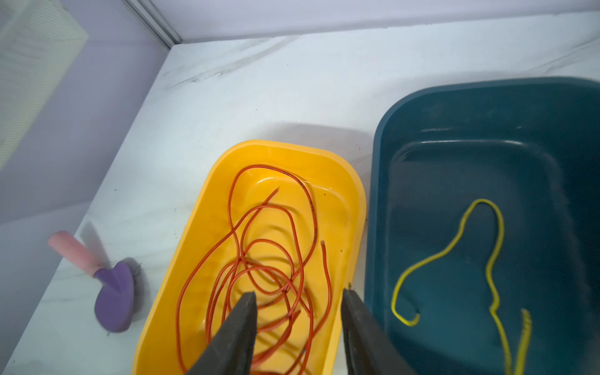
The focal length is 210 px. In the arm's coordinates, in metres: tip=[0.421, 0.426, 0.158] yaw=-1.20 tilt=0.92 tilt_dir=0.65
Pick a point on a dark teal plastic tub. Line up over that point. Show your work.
Dark teal plastic tub: at (455, 113)
Spot straight below the gripper: (339, 288)
Gap right in the image ≈ 0.122 m
Gap up in the image ≈ 0.136 m
Image right, in the arm's axes = (cos(yaw), sin(yaw)) = (cos(-1.20), sin(-1.20)) = (0.362, -0.932)
Image up, in the arm's axes = (-sin(yaw), cos(yaw)) = (0.932, 0.362)
Move = gap right × image right + gap up × image up = 0.122 × (0.362, -0.932) + 0.136 × (0.932, 0.362) = (0.171, -0.064) m
Target = tip + move = (0.421, 0.426) + (0.171, -0.064) = (0.592, 0.362) m
Length of the move = √(0.171² + (-0.064)²) = 0.183 m
Lined up to begin with (within 0.02 m)? 0.183 ≥ 0.02, so no
